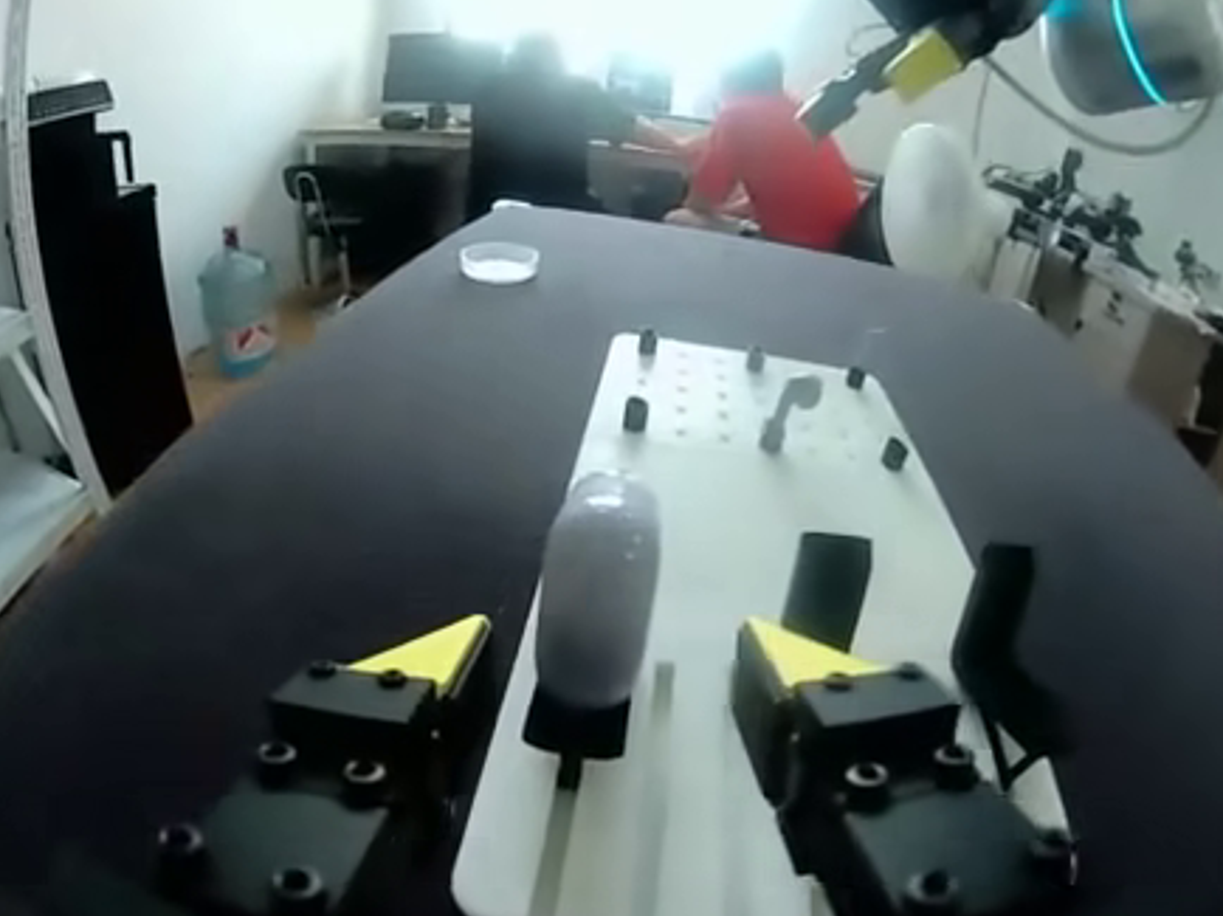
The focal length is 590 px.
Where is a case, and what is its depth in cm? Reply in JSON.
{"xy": [593, 590], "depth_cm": 10.8}
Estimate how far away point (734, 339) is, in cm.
37.3
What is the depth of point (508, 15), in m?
2.39
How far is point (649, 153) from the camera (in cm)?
197.6
